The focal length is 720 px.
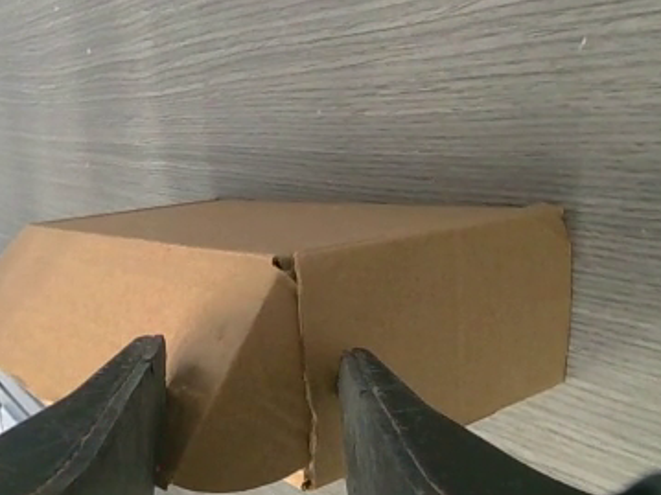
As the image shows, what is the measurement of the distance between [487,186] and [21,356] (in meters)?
0.15

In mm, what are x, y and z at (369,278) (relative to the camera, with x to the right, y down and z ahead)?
(8, 7, 155)

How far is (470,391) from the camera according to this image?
0.592ft

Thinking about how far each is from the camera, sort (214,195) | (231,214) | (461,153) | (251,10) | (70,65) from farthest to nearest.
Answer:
(70,65) → (214,195) → (251,10) → (231,214) → (461,153)

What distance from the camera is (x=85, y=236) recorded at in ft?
0.71

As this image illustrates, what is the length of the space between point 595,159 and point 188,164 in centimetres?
21.3

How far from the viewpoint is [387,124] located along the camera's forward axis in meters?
0.24

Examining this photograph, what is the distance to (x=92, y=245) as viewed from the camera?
0.685 feet

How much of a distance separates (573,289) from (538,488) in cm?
13.2

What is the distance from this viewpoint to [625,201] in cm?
18.5

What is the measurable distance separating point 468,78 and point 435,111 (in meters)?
0.01

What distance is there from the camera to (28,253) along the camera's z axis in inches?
9.63

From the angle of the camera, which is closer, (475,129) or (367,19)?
(475,129)

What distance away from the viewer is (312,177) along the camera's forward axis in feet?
0.92

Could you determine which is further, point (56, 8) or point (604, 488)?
point (56, 8)

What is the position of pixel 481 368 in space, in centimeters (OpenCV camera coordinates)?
(3.7, 3.0, 18.2)

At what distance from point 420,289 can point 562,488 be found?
89mm

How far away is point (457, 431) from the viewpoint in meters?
0.10

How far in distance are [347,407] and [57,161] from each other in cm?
42.2

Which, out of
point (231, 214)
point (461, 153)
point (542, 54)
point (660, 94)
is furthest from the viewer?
point (231, 214)

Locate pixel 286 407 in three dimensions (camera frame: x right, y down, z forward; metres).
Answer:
(-0.009, 0.032, 0.143)

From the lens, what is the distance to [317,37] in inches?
10.39

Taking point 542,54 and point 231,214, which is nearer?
point 542,54
